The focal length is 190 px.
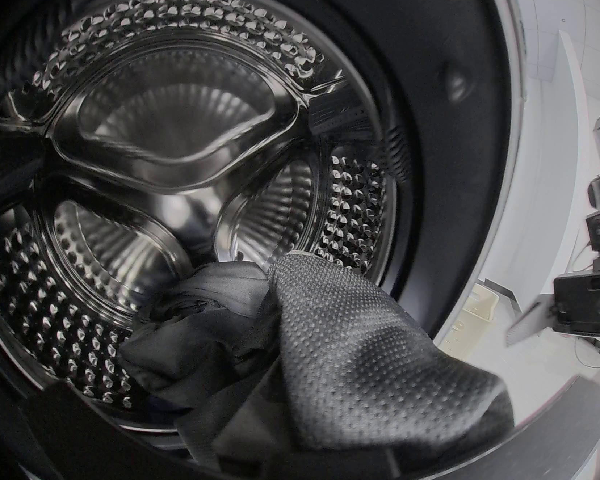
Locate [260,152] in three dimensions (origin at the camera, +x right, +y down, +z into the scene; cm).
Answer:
(-6.4, -13.8, 27.8)

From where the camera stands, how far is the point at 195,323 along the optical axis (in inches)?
5.80

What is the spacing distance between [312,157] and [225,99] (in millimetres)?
188

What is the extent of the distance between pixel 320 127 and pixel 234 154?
135 mm

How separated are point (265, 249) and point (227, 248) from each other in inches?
3.07

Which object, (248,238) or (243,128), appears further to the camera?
(248,238)

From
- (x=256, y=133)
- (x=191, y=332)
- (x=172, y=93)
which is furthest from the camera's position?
(x=256, y=133)

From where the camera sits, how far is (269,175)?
12.06 inches

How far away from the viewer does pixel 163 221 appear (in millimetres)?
228

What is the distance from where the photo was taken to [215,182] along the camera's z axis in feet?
0.807

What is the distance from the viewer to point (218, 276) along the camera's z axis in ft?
0.749

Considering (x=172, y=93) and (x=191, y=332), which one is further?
(x=172, y=93)

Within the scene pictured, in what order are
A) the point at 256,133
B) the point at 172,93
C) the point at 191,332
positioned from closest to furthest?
the point at 191,332 → the point at 172,93 → the point at 256,133

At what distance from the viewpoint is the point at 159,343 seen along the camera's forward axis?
120 mm

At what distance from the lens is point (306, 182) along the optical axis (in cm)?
36.3

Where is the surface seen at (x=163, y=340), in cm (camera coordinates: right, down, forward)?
(-11.1, 8.2, 12.3)

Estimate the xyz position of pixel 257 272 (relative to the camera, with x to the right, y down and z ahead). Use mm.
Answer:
(-60, 45, 258)

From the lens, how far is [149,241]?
0.228 metres

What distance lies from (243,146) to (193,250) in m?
0.170

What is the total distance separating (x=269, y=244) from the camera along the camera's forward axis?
351 mm

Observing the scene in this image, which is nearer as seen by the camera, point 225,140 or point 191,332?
point 191,332

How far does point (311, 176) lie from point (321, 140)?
75 mm

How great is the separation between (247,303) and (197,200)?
6.09 inches
